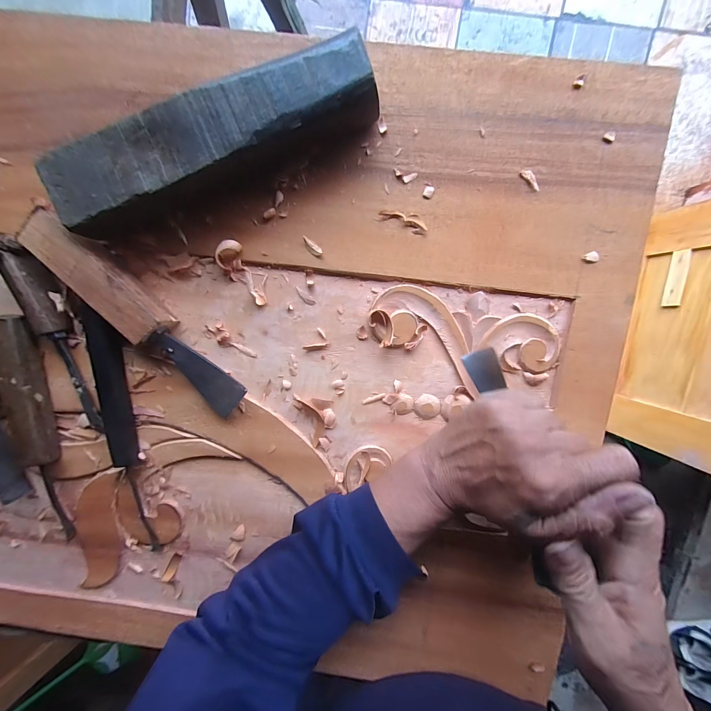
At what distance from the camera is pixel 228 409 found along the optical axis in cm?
28.9

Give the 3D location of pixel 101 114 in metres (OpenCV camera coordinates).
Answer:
(-0.218, -0.206, 0.270)

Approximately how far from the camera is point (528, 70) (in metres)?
0.25

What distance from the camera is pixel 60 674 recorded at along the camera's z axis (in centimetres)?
113.3

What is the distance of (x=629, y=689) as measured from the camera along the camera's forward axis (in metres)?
0.19

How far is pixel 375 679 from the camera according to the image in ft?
1.06

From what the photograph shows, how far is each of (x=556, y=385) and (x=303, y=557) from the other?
0.27m

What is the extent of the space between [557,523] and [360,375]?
178 millimetres

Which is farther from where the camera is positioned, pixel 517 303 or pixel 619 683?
pixel 517 303

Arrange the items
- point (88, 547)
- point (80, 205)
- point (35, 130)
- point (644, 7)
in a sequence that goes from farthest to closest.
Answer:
point (644, 7)
point (88, 547)
point (35, 130)
point (80, 205)

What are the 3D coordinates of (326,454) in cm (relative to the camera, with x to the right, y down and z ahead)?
(-2.8, 9.5, 30.3)

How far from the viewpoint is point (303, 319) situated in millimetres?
291

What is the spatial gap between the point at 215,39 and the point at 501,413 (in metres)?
0.37

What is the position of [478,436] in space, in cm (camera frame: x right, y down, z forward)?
(8.8, 5.8, 22.6)

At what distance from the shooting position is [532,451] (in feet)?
0.64

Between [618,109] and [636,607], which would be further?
[618,109]

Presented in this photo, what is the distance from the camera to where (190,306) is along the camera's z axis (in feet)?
0.96

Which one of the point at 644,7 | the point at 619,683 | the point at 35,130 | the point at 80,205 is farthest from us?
the point at 644,7

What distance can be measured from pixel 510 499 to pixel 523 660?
0.25m

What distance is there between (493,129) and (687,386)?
101.3cm

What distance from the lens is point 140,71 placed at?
0.26m

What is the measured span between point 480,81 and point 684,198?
4.268ft

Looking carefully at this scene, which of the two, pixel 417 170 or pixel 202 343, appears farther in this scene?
pixel 202 343
